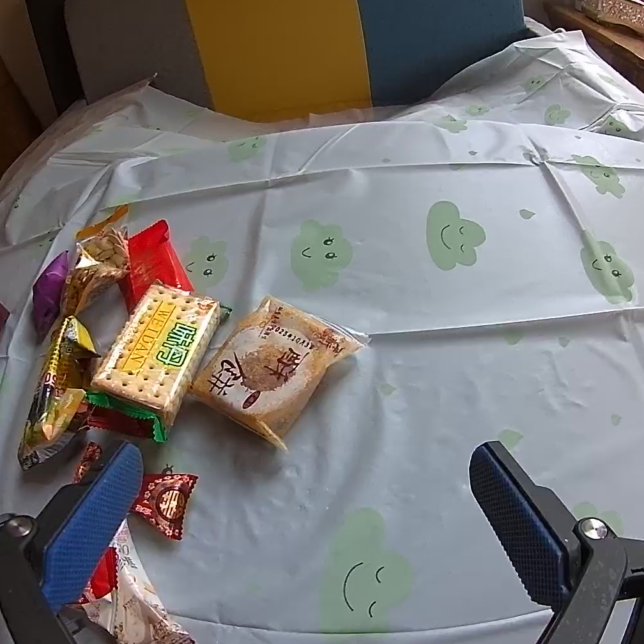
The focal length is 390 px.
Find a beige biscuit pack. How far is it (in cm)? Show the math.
Location: (263, 375)
Edge pixels: (235, 420), (315, 316)
Size in pixels = √((315 - 235)² + (420 - 316)²) = 131 px
Physical size ≈ 7.3 cm
Depth = focal length × physical size / size in pixels = 390 × 7.3 / 131 = 21.7 cm
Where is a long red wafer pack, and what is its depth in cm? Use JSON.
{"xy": [153, 257], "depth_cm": 28.7}
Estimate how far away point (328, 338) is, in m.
0.213
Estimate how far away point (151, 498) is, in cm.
18.2
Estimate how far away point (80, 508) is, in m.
0.071
